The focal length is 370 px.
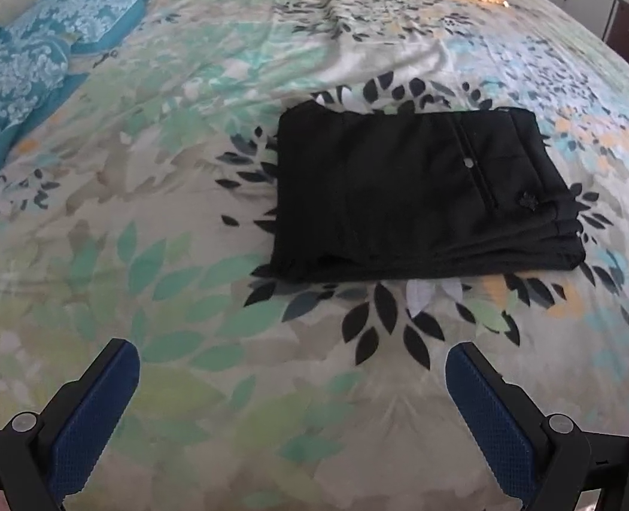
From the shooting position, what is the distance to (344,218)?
0.32 m

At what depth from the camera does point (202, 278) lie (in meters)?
0.32

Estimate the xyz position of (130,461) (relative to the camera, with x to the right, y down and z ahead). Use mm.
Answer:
(-135, 158, 221)

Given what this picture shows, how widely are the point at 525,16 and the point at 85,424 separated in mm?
1219

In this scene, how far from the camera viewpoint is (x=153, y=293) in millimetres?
312

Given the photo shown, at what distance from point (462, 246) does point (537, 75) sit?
0.53 meters

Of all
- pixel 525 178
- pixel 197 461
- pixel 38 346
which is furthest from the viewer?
pixel 525 178

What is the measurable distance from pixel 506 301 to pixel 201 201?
324mm

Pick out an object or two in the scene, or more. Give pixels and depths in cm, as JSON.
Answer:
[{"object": "black pants", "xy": [421, 195], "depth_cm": 32.9}, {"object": "bed", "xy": [187, 178], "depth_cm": 40.6}]

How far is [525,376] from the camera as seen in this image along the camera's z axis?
0.26 m

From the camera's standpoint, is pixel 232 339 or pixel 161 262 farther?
pixel 161 262

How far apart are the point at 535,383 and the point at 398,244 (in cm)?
17.2

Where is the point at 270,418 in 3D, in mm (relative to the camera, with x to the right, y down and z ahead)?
(-30, 120, 250)

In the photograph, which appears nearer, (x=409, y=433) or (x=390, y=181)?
(x=409, y=433)

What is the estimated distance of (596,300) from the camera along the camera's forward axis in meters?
0.30

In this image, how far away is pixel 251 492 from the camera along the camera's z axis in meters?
0.22

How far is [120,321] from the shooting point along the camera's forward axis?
293 mm

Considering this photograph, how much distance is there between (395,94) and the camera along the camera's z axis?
502mm
